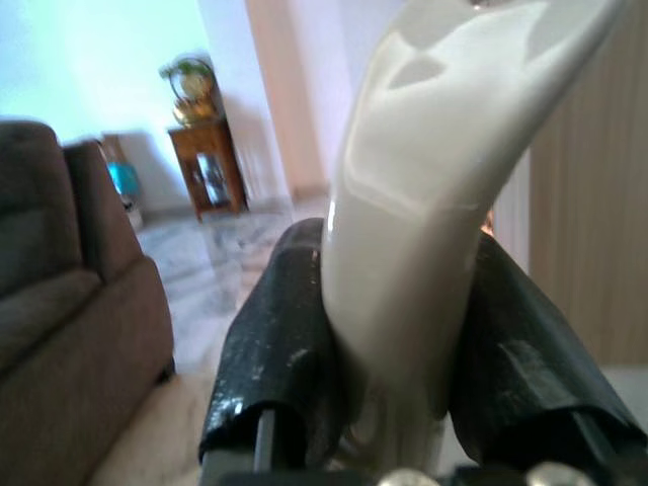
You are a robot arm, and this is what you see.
Input: Need the farther of the spot at 382,362 and the spot at 46,466 from the camera.
Output: The spot at 46,466 is the more distant one.
Input: Where along the depth axis is the spot at 591,223, counting from the camera?
Output: Maybe 95.0 cm.
Input: I need the actual distance from the spot at 591,223 to the spot at 54,464, not the on-screen one.
Output: About 132.0 cm apart.
Input: How distant is the spot at 46,466 from the spot at 599,183?
Output: Roughly 135.2 cm.
Input: What distance separates the spot at 54,464 from the camera?
Output: It's about 89.1 cm away.
Input: distance from camera to the spot at 599,183?
Output: Roughly 91.3 cm from the viewpoint.
